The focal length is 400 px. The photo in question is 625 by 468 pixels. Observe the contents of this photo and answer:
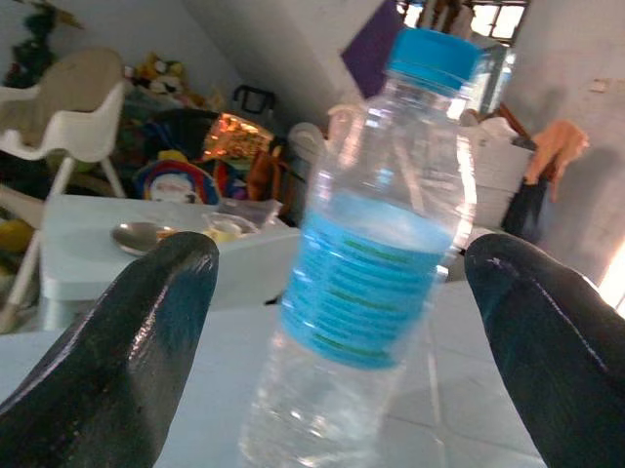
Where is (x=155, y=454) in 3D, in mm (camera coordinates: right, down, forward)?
(-28, 40, 70)

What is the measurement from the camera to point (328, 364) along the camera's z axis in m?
0.14

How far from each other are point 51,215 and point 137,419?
1.14m

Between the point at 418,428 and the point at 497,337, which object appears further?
the point at 418,428

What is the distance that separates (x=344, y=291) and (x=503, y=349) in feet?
0.18

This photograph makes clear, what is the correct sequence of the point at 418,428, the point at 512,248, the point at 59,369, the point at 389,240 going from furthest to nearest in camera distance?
the point at 418,428 > the point at 389,240 > the point at 512,248 > the point at 59,369

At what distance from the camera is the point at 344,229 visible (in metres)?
0.12

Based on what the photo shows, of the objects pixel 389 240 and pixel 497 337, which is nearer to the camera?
pixel 497 337

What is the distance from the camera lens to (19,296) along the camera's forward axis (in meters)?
1.20

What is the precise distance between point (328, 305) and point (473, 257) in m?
0.05

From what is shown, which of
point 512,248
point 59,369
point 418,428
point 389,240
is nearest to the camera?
point 59,369

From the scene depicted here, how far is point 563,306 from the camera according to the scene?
66 mm

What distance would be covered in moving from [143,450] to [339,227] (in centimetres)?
7.9

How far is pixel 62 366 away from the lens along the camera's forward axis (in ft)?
0.18

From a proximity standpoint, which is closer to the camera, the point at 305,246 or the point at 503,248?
the point at 503,248

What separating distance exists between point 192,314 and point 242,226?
3.753 feet

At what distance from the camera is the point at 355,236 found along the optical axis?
12.2 centimetres

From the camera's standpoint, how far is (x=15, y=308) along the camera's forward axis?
3.915 feet

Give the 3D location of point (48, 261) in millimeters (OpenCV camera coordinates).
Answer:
(-553, 69, 827)

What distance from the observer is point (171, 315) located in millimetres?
70

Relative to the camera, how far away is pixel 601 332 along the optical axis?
0.199ft

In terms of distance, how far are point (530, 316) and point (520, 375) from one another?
13 mm

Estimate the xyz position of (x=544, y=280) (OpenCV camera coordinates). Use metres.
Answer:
(0.042, 0.009, 0.072)
